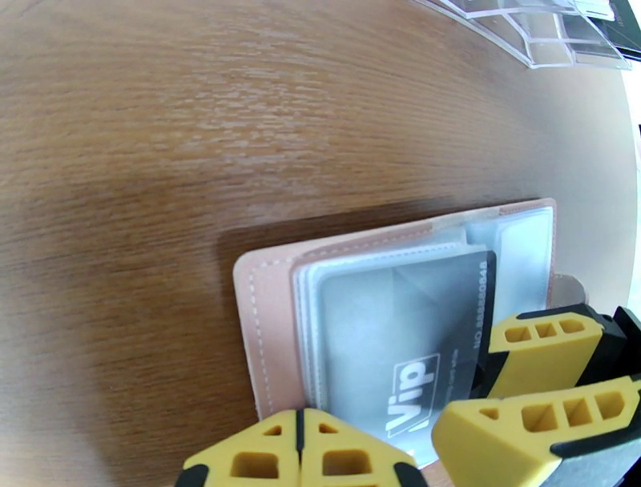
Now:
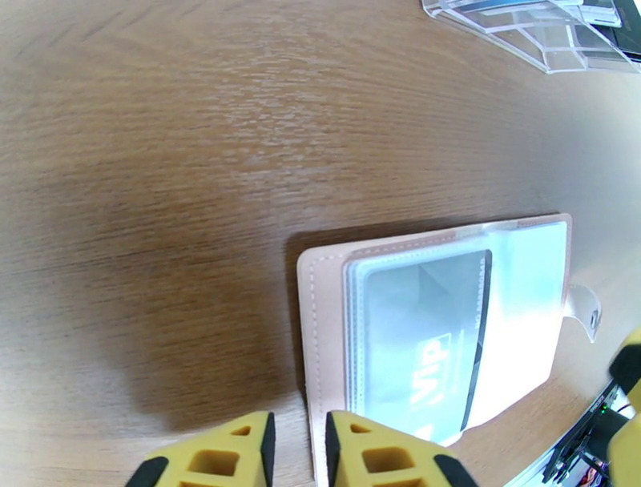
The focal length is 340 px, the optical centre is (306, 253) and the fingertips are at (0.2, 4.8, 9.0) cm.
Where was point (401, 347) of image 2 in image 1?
[373, 367]
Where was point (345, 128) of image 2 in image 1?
[301, 110]
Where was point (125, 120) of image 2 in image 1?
[48, 101]
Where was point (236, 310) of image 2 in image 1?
[167, 328]
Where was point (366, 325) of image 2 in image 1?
[325, 340]
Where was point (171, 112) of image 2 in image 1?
[97, 91]
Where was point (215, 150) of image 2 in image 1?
[143, 134]
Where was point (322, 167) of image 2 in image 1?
[271, 155]
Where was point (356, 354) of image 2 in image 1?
[314, 373]
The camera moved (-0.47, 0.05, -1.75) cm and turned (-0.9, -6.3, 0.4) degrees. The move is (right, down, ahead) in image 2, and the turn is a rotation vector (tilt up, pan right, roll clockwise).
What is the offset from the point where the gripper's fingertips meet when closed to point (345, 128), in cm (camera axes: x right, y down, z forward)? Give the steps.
Match in image 1: (301, 110)
Lens distortion: small
Without the rotation = (301, 110) rotated by (0.9, 6.3, -0.4) degrees = (338, 103)
Shift in y = 103 - 128 = -25 px
Pixels from centre = 103 - 253 = -150 px
Depth = (focal length * move down - pixels from centre * move ahead) / shift = (340 * 0.05 - (-150) * (-1.75)) / (-25) = (17 - 262.5) / (-25) = -245.5 / (-25) = 9.8 cm
Right of the camera: about 1.2 cm
Down from the camera: about -3.8 cm
From the fingertips = (right, down, depth) - fingertips = (1.2, -3.8, 9.8) - (0.2, 4.8, 9.0) = (1.0, -8.6, 0.8) cm
Between the fingers? no
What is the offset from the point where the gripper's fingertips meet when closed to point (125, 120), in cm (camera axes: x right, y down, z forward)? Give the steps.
Match in image 1: (48, 101)
Lens distortion: too large to triangulate
Estimated depth: about 7.7 cm
Right of the camera: about -4.9 cm
Down from the camera: about -3.6 cm
From the fingertips = (right, down, depth) - fingertips = (-4.9, -3.6, 7.7) - (0.2, 4.8, 9.0) = (-5.1, -8.4, -1.3) cm
Between the fingers? no
